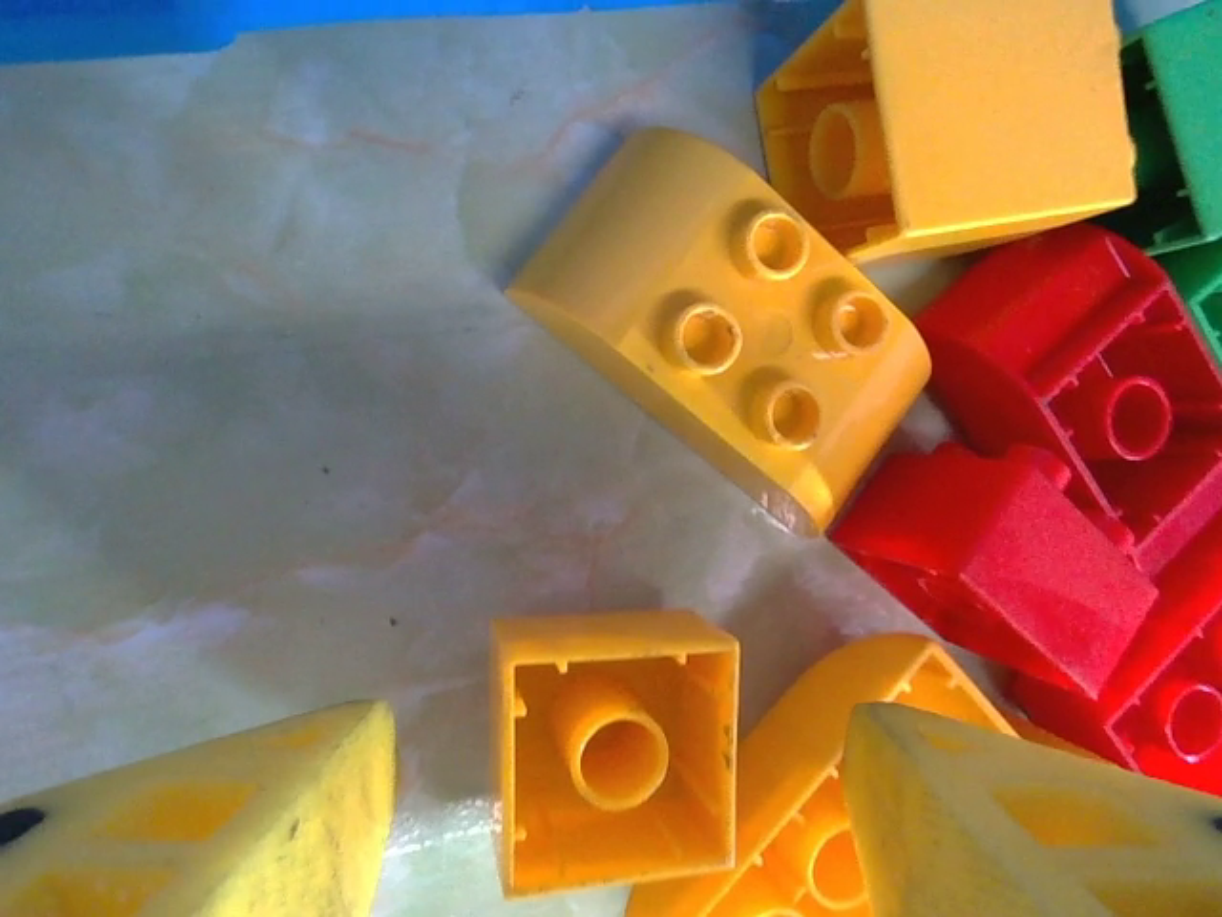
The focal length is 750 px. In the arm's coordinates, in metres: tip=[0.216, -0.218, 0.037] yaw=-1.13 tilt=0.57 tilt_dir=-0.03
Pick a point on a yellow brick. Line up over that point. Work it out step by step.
Yellow brick: at (680, 276)
Spot straight below the gripper: (610, 682)
Gap right in the picture ≈ 0.009 m
Gap up in the picture ≈ 0.054 m
Picture right, in the arm's axes = (cos(yaw), sin(yaw)) = (cos(-1.13), sin(-1.13)) = (0.427, -0.904)
Picture up, in the arm's axes = (-sin(yaw), cos(yaw)) = (0.904, 0.427)
Move = gap right * picture right + gap up * picture up = 0.009 * (0.427, -0.904) + 0.054 * (0.904, 0.427) = (0.053, 0.015) m
Target = tip + move = (0.216, -0.218) + (0.053, 0.015) = (0.269, -0.203) m
Length of the move = sqrt(0.053^2 + 0.015^2) = 0.055 m
Already lined up (within 0.02 m)? 0.055 >= 0.02, so no
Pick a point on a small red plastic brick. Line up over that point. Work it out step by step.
Small red plastic brick: at (974, 539)
Spot straight below the gripper: (610, 682)
Gap right in the picture ≈ 0.048 m
Gap up in the picture ≈ 0.019 m
Picture right, in the arm's axes = (cos(yaw), sin(yaw)) = (cos(-1.13), sin(-1.13)) = (0.427, -0.904)
Picture up, in the arm's axes = (-sin(yaw), cos(yaw)) = (0.904, 0.427)
Move = gap right * picture right + gap up * picture up = 0.048 * (0.427, -0.904) + 0.019 * (0.904, 0.427) = (0.038, -0.035) m
Target = tip + move = (0.216, -0.218) + (0.038, -0.035) = (0.254, -0.253) m
Length of the move = sqrt(0.038^2 + (-0.035)^2) = 0.052 m
Already lined up (within 0.02 m)? 0.052 >= 0.02, so no
